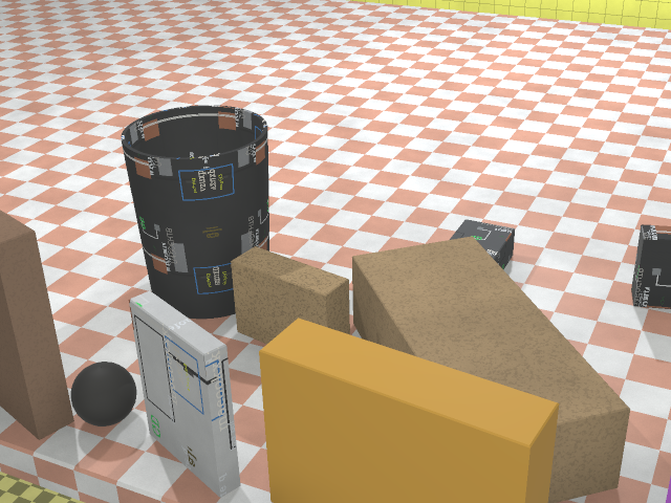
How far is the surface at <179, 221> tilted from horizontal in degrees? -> 87 deg
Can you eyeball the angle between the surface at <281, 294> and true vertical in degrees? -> 0 deg
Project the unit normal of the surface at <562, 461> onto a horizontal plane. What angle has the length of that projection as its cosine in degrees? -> 0 deg
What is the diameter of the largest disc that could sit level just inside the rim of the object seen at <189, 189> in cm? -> 10.6 centimeters
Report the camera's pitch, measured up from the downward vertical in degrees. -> 61 deg
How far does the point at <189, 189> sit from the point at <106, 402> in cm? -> 16.7 centimeters
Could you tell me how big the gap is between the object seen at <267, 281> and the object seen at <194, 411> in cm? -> 10.9 centimeters
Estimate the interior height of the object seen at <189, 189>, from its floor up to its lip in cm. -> 13.8 centimeters
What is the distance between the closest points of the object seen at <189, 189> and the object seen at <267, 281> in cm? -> 1.3 centimeters
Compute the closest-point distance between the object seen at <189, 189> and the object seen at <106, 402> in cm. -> 10.7 centimeters
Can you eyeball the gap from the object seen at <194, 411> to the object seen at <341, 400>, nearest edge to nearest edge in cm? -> 2.4 centimeters
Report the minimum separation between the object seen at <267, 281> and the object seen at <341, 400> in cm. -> 10.0 centimeters
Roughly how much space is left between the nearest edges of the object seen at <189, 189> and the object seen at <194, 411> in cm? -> 12.4 centimeters
